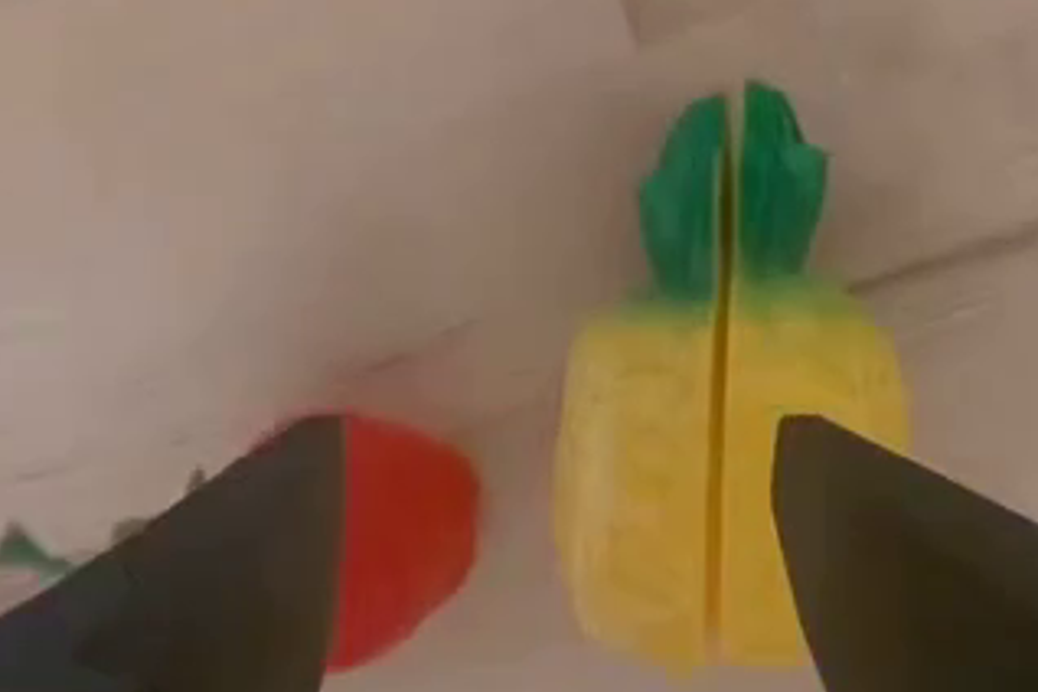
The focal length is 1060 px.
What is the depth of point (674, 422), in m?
0.134
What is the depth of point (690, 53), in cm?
16.6
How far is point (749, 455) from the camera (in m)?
0.131
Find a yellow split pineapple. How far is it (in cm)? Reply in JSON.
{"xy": [739, 347], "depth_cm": 13.5}
